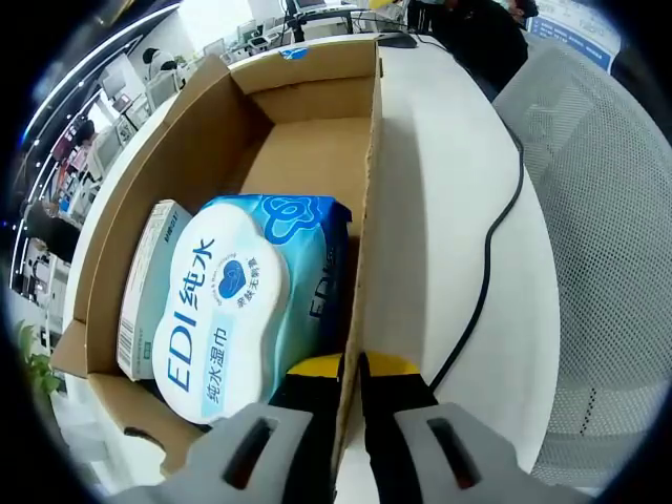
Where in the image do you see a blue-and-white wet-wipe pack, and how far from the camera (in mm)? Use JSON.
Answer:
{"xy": [236, 305], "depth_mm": 76}

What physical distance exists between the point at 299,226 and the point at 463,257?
4.13 inches

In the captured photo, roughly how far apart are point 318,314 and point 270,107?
0.221 m

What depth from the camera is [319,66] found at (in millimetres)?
143

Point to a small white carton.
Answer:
[142, 289]

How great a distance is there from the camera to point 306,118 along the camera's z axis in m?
0.205

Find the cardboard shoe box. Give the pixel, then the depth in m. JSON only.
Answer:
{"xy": [305, 137], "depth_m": 0.197}

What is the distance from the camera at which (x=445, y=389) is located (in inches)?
4.10

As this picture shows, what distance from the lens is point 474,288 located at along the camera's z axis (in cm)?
12.5

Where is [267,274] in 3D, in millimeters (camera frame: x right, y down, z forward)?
(-31, 7, 79)

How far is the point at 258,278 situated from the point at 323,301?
3.3cm

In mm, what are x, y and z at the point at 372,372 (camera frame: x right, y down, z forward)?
(9, 47, 81)

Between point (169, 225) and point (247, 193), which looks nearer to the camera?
point (169, 225)

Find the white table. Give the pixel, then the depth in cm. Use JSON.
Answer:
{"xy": [441, 200], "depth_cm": 15.1}

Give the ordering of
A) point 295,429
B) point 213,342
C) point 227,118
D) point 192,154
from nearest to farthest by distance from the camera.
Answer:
point 295,429 < point 213,342 < point 192,154 < point 227,118

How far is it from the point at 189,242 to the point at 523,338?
0.206 metres

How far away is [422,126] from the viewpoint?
0.610 ft

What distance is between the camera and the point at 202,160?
146 mm

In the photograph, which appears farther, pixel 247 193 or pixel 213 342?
pixel 247 193

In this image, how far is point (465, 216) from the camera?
0.144 m

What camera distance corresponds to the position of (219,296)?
7.8 centimetres
